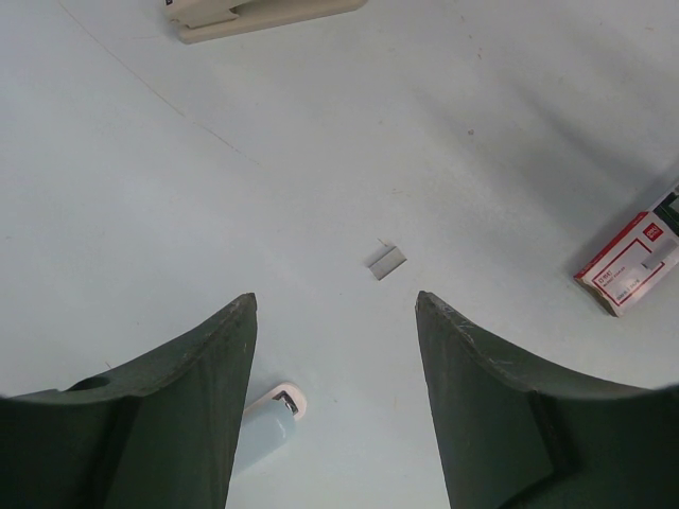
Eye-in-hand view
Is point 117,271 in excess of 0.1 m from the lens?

Yes.

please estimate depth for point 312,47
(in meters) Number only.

0.310

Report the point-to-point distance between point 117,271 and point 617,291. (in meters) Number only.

0.370

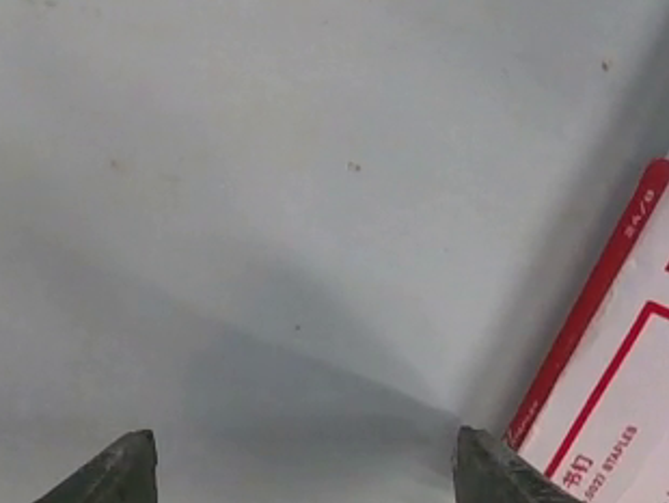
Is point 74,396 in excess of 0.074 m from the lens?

Yes.

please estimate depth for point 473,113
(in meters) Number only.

0.140

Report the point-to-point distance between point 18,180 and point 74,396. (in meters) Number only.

0.040

